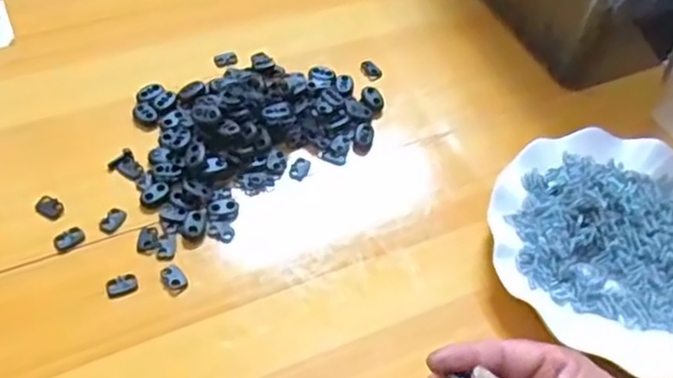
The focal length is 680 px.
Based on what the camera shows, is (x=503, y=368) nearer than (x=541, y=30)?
Yes

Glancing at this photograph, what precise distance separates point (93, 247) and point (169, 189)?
0.062 meters

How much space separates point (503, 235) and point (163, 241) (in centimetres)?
22.1

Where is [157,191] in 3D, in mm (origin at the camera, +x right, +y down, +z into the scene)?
(-121, 1, 459)

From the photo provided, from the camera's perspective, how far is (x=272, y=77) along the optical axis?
53.6 centimetres

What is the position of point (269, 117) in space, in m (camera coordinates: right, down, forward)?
(-0.047, -0.051, 0.483)

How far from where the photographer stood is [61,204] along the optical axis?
452mm

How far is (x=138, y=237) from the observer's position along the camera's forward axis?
0.440 metres

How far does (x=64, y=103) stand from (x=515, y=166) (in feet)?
1.108

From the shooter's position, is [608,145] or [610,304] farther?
[608,145]

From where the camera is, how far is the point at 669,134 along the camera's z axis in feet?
1.688

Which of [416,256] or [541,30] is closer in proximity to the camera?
[416,256]

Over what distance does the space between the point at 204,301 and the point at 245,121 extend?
0.434 feet

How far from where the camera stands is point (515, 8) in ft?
1.885

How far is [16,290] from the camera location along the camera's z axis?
16.20 inches

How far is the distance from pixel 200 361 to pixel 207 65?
248 millimetres

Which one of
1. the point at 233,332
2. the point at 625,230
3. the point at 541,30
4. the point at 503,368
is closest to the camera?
the point at 503,368

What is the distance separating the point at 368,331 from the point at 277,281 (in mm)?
66

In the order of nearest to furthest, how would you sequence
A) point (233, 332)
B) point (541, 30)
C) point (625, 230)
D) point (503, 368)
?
point (503, 368)
point (233, 332)
point (625, 230)
point (541, 30)

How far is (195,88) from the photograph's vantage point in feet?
1.687

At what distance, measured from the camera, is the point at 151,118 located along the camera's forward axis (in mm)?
503

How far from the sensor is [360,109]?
1.690 feet

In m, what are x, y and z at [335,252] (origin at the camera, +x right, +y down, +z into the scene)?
(-0.001, 0.042, 0.450)
